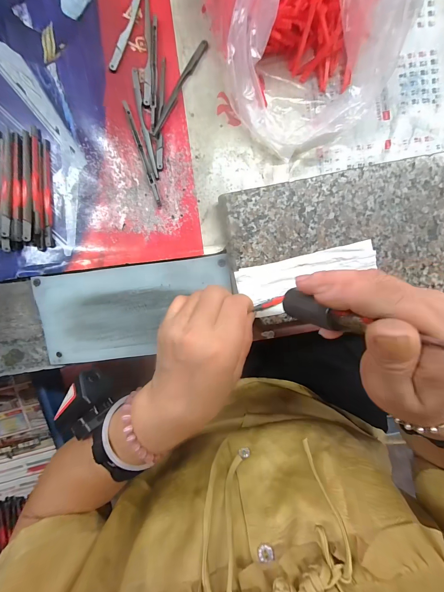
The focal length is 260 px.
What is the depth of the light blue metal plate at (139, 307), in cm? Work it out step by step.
Endpoints: (37, 311), (232, 285)
Physical size ≈ 20.4 cm
Size in the image = sqrt((232 - 37)^2 + (311 - 285)^2) = 197 px
Distance = focal length * physical size / size in the image = 260 * 20.4 / 197 = 26.9 cm
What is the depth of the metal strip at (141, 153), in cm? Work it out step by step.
Endpoints: (124, 101), (160, 206)
Physical size ≈ 11.1 cm
Size in the image = sqrt((160 - 124)^2 + (206 - 101)^2) = 111 px
Distance = focal length * physical size / size in the image = 260 * 11.1 / 111 = 26.0 cm
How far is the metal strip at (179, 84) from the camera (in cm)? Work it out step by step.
Endpoints: (206, 40), (152, 136)
Physical size ≈ 10.7 cm
Size in the image = sqrt((206 - 152)^2 + (136 - 40)^2) = 110 px
Distance = focal length * physical size / size in the image = 260 * 10.7 / 110 = 25.3 cm
